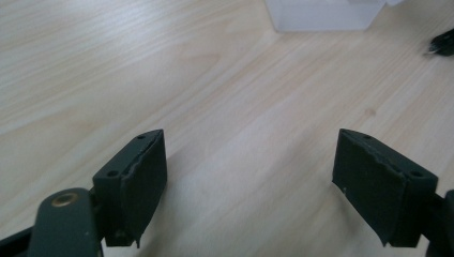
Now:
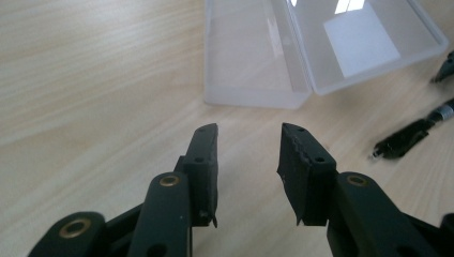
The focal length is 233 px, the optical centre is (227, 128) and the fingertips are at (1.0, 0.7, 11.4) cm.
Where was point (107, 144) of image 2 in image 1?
[115, 124]
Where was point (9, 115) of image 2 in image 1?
[10, 102]
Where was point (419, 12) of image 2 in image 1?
out of view
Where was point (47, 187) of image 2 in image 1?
[51, 175]
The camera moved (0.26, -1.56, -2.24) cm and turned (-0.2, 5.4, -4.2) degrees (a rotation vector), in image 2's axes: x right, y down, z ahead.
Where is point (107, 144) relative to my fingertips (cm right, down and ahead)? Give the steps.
Match in image 1: (115, 124)
Lens distortion: small
With the camera's turn undone = (115, 124) rotated by (0.2, -5.4, 4.2) degrees = (87, 114)
Disparity in y = 114 - 144 = -30 px
Pixels from centre = 114 - 128 = -14 px
Depth = (focal length * move down - pixels from centre * move ahead) / disparity = (233 * (-1.56) - (-14) * (-2.24)) / (-30) = (-363.48 - 31.36) / (-30) = -394.84 / (-30) = 13.2 cm
Right of the camera = (x - centre x) * depth / focal length = (107 - 227) * 13.2 / 233 = -6.8 cm
Down from the camera = (y - centre y) * depth / focal length = (144 - 128) * 13.2 / 233 = 0.9 cm
Offset = (right, down, depth) - fingertips = (-6.8, 0.9, 13.2) - (1.0, 0.7, 11.4) = (-7.8, 0.2, 1.8) cm
Would the fingertips close on that exact spot? no
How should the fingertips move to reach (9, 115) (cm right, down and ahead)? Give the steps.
Match in image 1: (10, 102)
Lens distortion: small
With the camera's turn undone = (10, 102) rotated by (0.2, -5.4, 4.2) degrees = (-32, 80)
Disparity in x = -32 - 9 = -41 px
Pixels from centre = -32 - 227 = -259 px
Depth = (focal length * move right - pixels from centre * move ahead) / disparity = (233 * 0.26 - (-259) * (-2.24)) / (-41) = (60.58 - 580.16) / (-41) = -519.58 / (-41) = 12.7 cm
Right of the camera = (x - centre x) * depth / focal length = (9 - 227) * 12.7 / 233 = -11.9 cm
Down from the camera = (y - centre y) * depth / focal length = (115 - 128) * 12.7 / 233 = -0.7 cm
Offset = (right, down, depth) - fingertips = (-11.9, -0.7, 12.7) - (1.0, 0.7, 11.4) = (-12.9, -1.4, 1.3) cm
Would the fingertips close on that exact spot? no
